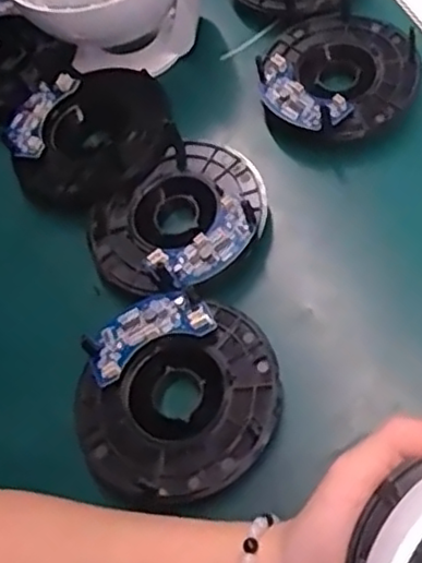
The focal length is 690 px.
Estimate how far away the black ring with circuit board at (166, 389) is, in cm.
35.1
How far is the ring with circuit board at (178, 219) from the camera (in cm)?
40.6
